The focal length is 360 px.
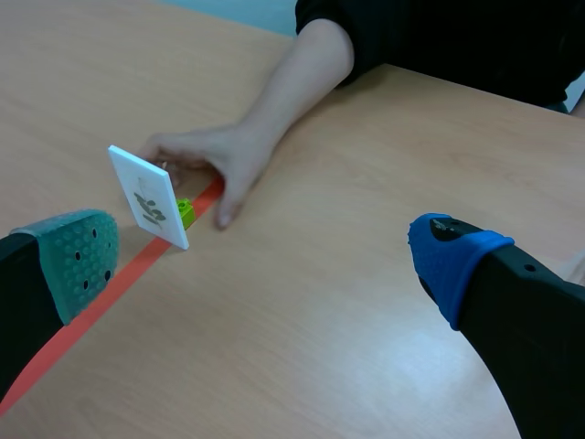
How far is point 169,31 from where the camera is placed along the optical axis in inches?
26.33

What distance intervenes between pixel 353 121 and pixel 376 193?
141mm

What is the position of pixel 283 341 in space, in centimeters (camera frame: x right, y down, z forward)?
(-1.2, 10.5, 30.3)

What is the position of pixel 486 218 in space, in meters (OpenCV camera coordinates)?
(0.212, 0.000, 0.399)

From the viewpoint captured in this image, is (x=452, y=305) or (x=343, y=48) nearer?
(x=452, y=305)

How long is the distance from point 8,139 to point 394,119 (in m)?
0.517

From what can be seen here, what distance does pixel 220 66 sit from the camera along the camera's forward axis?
23.32 inches

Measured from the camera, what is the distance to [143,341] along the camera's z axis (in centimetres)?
29.8

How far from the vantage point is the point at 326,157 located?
45.5cm

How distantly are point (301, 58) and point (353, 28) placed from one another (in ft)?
0.270

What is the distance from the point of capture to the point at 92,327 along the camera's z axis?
303mm

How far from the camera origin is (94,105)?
1.673ft

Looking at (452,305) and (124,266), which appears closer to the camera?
(452,305)

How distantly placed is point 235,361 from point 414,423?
14.6cm

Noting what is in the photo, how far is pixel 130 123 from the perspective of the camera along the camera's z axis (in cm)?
48.5

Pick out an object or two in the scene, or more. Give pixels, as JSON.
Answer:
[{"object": "small green block", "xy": [186, 212]}]

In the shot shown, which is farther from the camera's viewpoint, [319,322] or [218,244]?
[218,244]

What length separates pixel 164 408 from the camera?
26.7 cm
